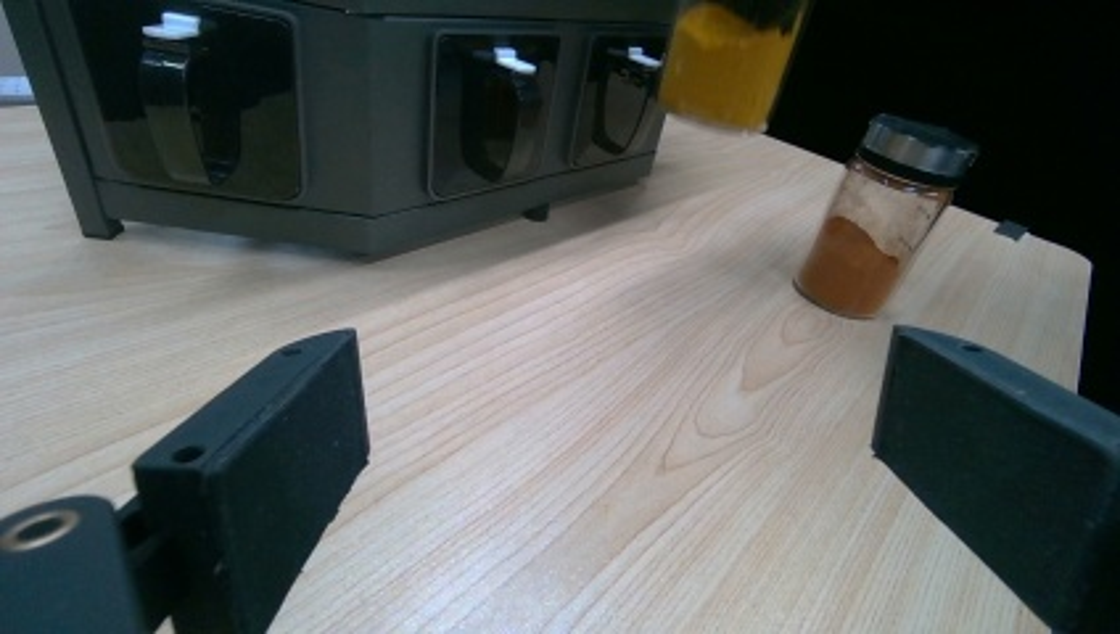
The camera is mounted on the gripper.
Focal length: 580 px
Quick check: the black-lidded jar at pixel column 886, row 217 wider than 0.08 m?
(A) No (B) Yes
(A) No
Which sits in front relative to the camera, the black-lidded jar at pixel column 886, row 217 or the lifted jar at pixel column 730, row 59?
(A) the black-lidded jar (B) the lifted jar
(B) the lifted jar
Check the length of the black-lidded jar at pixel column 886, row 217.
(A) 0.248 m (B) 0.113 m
(B) 0.113 m
